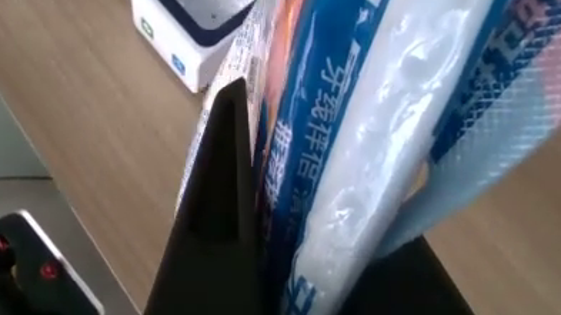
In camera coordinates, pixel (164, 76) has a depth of 41.2 centimeters.
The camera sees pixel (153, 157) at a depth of 38.8 centimeters.
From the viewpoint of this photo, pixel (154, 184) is 38.2 centimeters away.
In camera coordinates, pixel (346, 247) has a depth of 6.7 centimeters.
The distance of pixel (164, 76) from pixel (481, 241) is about 30.8 centimeters.
